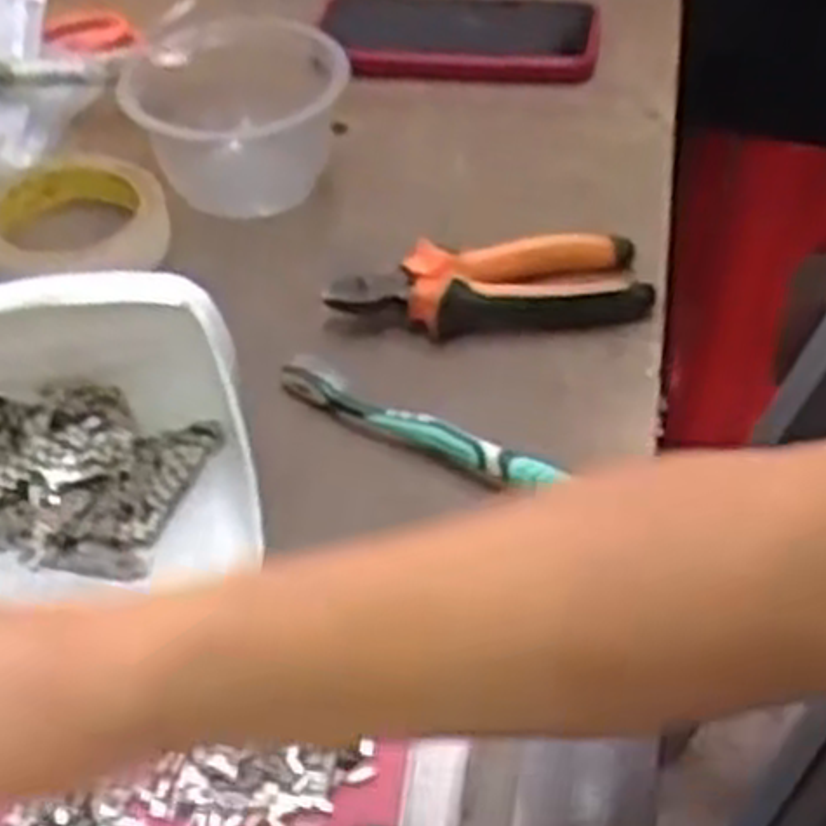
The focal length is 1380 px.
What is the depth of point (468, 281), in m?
0.649
